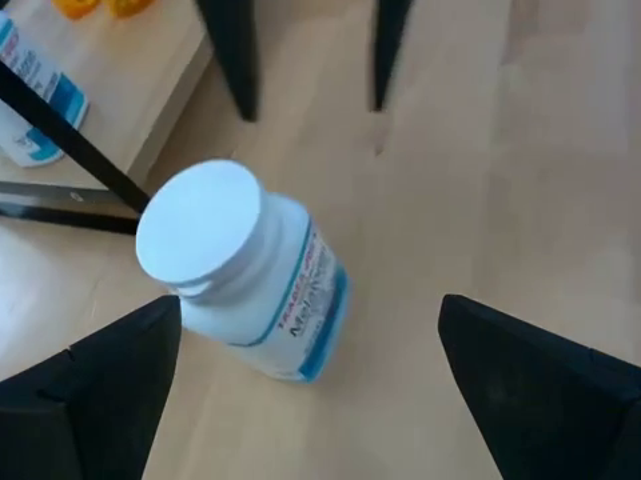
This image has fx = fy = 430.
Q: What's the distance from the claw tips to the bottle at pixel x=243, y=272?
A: 20 millimetres
